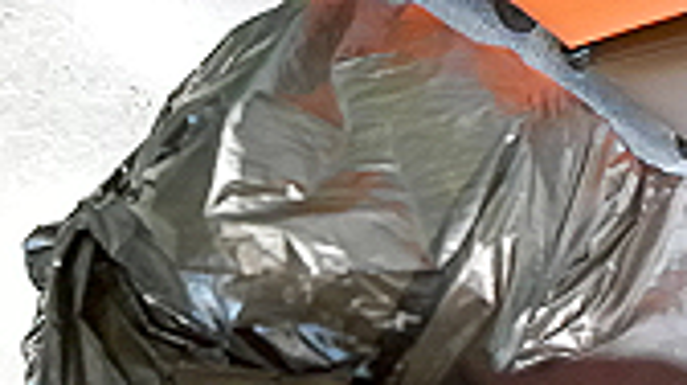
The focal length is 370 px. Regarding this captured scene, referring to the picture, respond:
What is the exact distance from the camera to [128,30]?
19.18 inches

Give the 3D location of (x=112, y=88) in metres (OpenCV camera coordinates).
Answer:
(-0.299, -0.135, 0.479)

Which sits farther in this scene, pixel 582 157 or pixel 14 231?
pixel 14 231

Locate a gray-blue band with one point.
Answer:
[513, 43]

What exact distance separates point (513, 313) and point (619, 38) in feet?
2.295

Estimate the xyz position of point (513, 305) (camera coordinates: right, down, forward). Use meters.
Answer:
(0.059, 0.039, 0.129)

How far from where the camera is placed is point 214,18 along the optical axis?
20.72 inches

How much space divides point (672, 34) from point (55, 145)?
86.8 centimetres

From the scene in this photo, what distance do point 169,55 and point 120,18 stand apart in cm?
7.1

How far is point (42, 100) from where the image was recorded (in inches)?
17.78

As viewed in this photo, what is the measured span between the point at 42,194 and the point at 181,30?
274 millimetres

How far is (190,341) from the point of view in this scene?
135mm

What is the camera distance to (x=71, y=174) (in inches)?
18.29

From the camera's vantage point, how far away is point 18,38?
0.442 metres

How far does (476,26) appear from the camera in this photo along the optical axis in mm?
708

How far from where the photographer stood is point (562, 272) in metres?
0.136

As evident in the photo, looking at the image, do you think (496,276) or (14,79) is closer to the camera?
(496,276)
